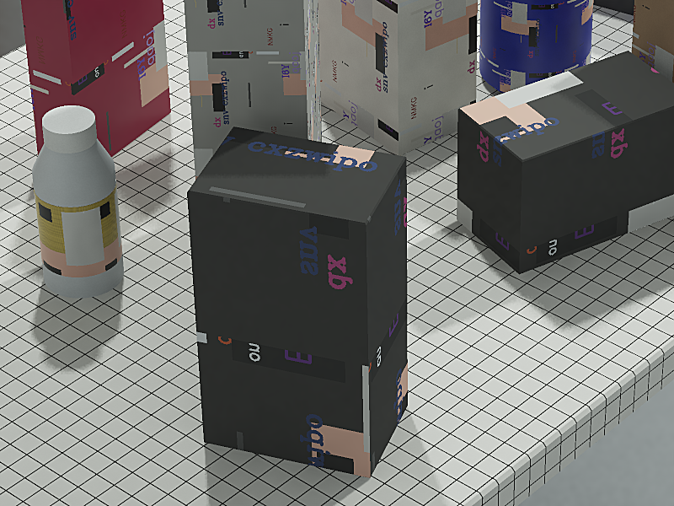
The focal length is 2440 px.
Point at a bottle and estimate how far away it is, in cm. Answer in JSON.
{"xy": [77, 207], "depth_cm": 138.1}
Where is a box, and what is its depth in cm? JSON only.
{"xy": [567, 161], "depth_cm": 140.1}
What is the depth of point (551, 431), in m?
1.312
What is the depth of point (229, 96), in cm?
127.0
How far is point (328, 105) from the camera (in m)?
1.581
